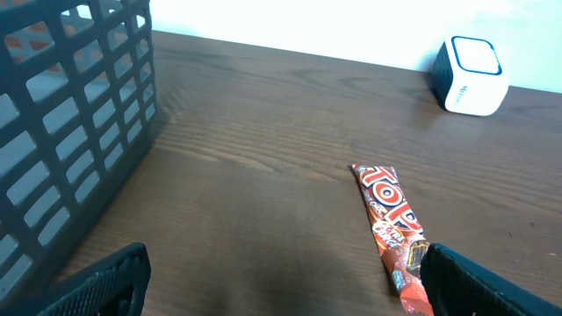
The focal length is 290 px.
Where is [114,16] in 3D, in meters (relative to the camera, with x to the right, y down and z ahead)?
(-0.117, -0.100, 0.197)

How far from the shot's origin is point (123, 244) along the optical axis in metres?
0.238

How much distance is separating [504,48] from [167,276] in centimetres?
68.2

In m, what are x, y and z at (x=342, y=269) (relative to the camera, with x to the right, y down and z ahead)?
(0.051, 0.096, 0.245)

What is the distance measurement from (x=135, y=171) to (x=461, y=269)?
0.993ft

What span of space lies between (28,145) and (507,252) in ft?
1.281

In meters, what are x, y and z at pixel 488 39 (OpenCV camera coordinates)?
(0.392, -0.227, 0.536)

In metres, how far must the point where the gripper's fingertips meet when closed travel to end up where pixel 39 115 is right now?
0.153

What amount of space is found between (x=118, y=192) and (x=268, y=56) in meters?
0.380

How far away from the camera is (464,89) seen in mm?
439

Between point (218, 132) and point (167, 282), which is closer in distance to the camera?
point (167, 282)

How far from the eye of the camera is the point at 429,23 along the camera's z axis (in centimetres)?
52.9

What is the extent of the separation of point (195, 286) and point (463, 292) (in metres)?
0.198

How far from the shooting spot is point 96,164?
0.707 feet

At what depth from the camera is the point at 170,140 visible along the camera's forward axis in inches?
13.39

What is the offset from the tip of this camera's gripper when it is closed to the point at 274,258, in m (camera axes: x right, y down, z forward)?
(-0.006, 0.052, 0.150)

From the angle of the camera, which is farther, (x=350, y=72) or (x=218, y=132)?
(x=350, y=72)

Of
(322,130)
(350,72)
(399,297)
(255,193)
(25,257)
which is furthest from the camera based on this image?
(350,72)

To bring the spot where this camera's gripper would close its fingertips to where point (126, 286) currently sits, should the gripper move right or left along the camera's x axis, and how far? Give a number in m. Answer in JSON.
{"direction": "left", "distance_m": 0.045}

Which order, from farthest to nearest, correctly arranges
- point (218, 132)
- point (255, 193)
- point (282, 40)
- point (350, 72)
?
1. point (282, 40)
2. point (350, 72)
3. point (218, 132)
4. point (255, 193)

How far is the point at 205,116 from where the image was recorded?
1.258 ft

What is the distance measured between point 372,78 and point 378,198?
0.313m

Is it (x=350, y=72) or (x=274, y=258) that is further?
(x=350, y=72)

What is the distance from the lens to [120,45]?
8.29 inches

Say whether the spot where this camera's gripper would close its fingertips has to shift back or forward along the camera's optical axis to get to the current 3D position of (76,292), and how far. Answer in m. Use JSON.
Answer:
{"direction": "back", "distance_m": 0.030}

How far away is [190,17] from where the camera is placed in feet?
1.846

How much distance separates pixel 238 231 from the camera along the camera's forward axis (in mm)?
261
